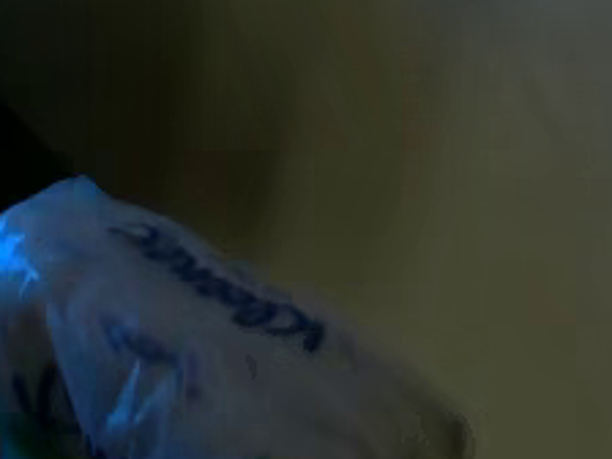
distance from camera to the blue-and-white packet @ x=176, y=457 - 6.8 cm.
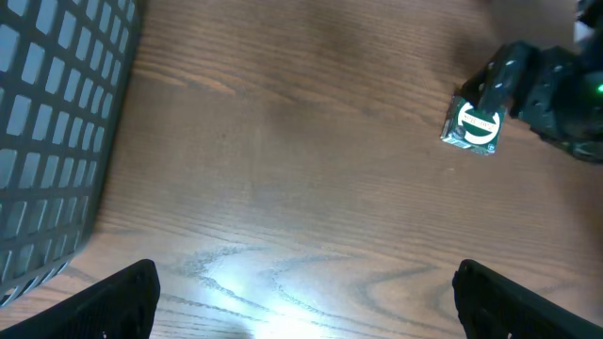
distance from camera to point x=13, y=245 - 22.2 cm.
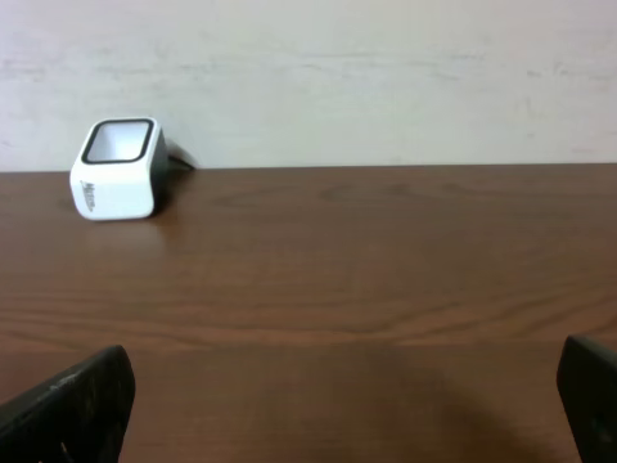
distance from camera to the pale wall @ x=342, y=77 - 55.3 cm.
